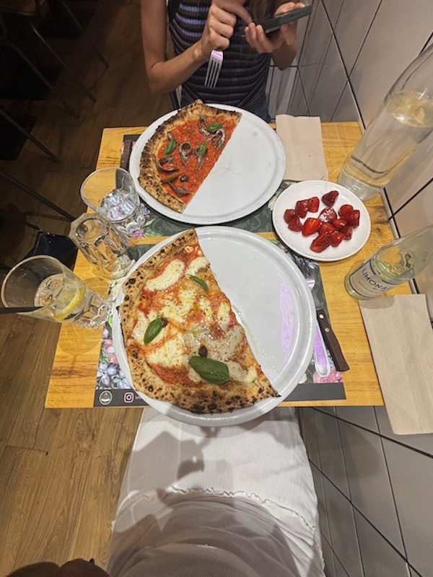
[request] Compute the norm of the vector from the large white plate at [257, 311] to the silver fork at [318, 338].
[reply] Approx. 10.9 cm
[request] Which is at a greater distance from the camera, pixel [279, 164] or the large white plate at [257, 311]?
[reply] Pixel [279, 164]
[request] Please identify which of pixel [142, 459] and the silver fork at [318, 338] is nearest the camera.
[reply] The silver fork at [318, 338]
[request] Between pixel [242, 139] and pixel [237, 362], which is nearer the lens?
[reply] Pixel [237, 362]
